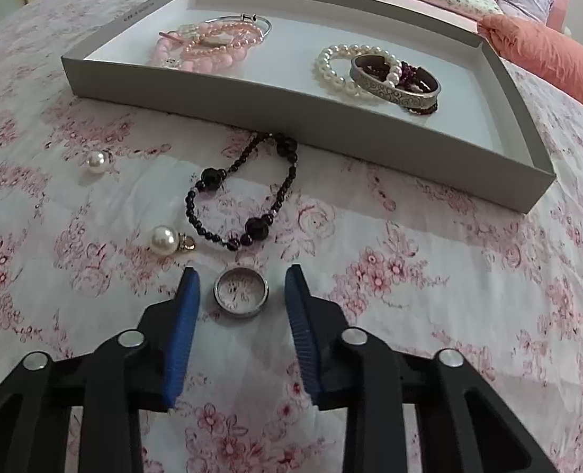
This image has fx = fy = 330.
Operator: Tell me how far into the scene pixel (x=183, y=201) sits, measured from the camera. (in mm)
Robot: 148 millimetres.
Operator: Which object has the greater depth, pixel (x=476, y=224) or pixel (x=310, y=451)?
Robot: Pixel (x=476, y=224).
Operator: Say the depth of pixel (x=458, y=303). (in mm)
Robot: 134 millimetres.
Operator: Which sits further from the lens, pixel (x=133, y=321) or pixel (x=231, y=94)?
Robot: Pixel (x=231, y=94).
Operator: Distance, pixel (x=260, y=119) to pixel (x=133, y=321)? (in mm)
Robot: 119 millimetres.
